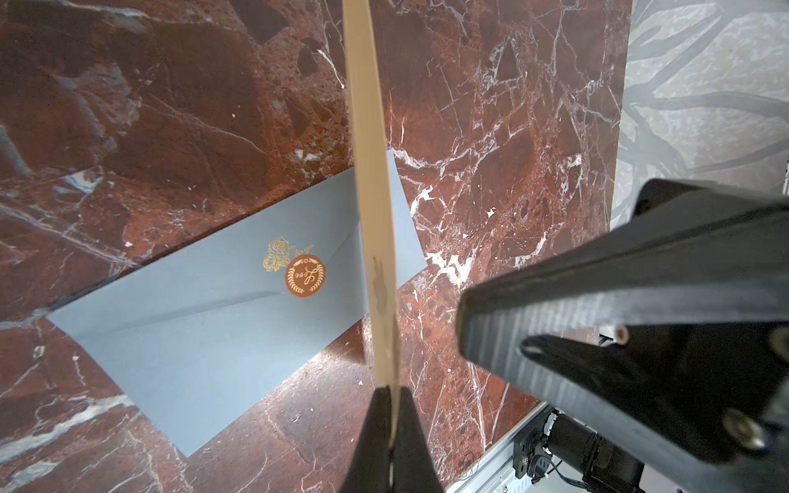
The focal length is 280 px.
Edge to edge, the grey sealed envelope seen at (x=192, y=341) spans 0.110 metres.
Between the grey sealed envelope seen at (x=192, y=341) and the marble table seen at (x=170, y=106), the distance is 0.127 metres.
